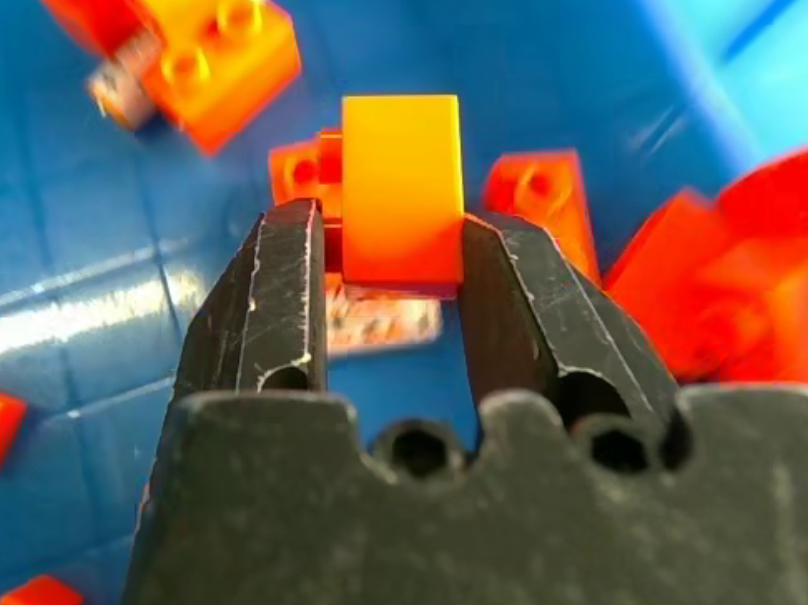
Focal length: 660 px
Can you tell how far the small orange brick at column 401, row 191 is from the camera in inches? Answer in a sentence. The estimated depth of the small orange brick at column 401, row 191 from the camera is 4 inches.
